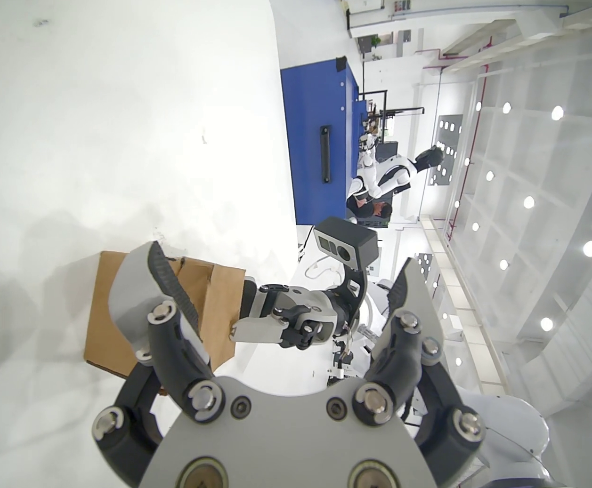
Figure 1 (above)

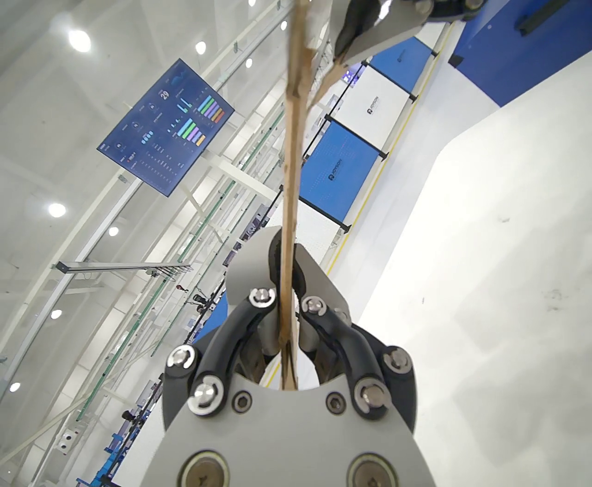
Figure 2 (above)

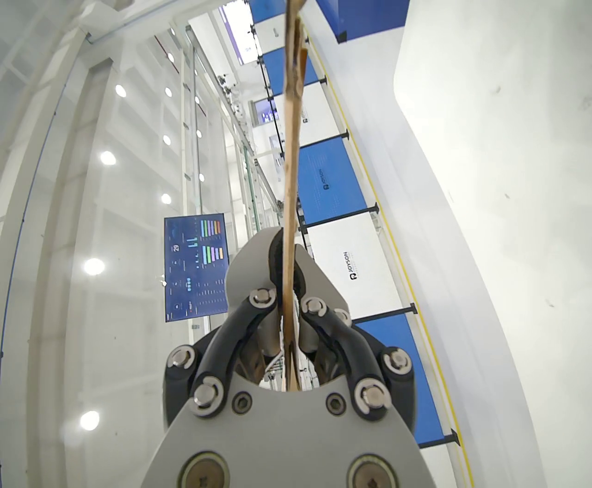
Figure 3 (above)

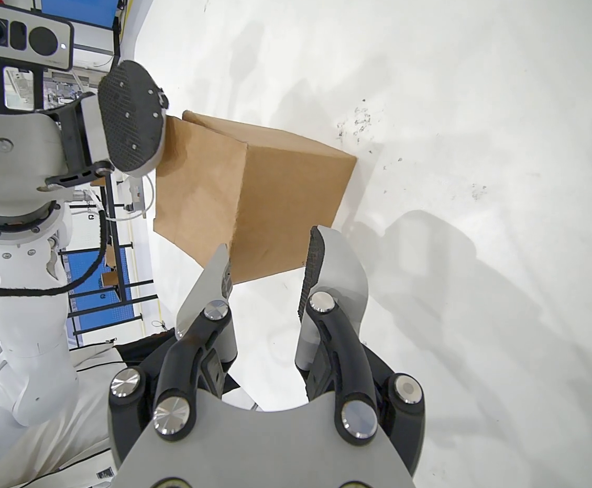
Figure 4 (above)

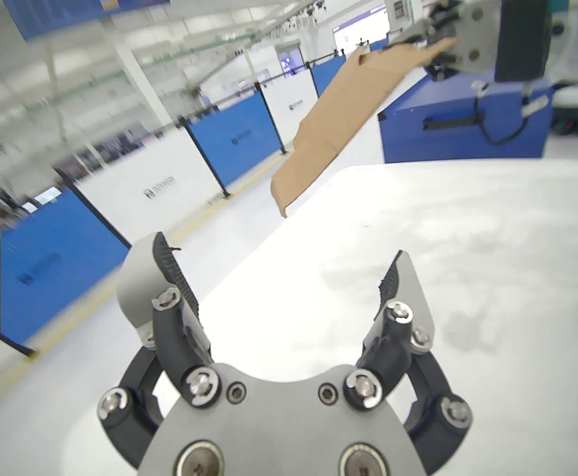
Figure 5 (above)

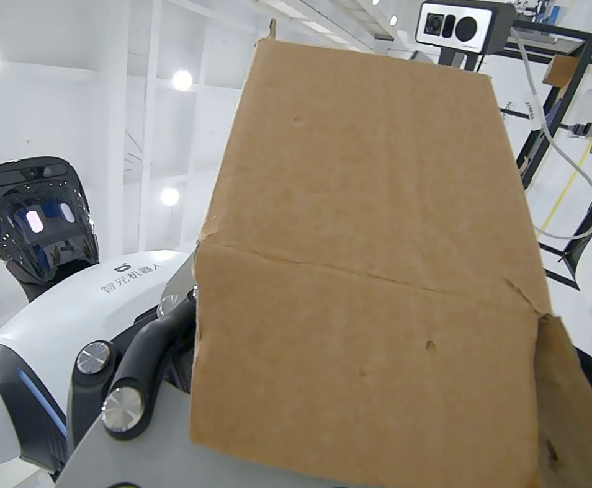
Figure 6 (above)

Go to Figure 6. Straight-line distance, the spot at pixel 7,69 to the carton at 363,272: 3532 mm.
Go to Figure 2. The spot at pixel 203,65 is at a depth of 4162 mm.
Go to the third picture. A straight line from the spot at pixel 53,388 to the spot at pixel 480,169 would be 4153 mm long.
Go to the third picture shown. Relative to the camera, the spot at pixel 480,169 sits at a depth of 373 mm.
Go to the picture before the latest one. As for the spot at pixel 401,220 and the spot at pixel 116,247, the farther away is the spot at pixel 116,247.
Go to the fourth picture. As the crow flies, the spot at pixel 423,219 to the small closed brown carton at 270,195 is 80 mm.
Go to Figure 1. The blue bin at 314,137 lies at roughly 571 mm from the camera.
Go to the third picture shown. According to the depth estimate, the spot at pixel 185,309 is 2955 mm from the camera.
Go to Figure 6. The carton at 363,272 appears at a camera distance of 69 mm.
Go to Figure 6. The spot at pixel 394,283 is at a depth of 69 mm.
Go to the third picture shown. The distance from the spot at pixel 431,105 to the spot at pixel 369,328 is 2675 mm.
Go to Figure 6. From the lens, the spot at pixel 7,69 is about 2015 mm away.
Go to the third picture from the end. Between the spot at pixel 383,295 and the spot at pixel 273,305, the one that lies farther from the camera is the spot at pixel 273,305.
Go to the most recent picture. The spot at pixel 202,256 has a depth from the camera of 64 mm.
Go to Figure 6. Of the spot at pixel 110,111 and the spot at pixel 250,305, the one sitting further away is the spot at pixel 110,111.
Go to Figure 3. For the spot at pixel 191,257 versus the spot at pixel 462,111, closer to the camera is the spot at pixel 462,111.
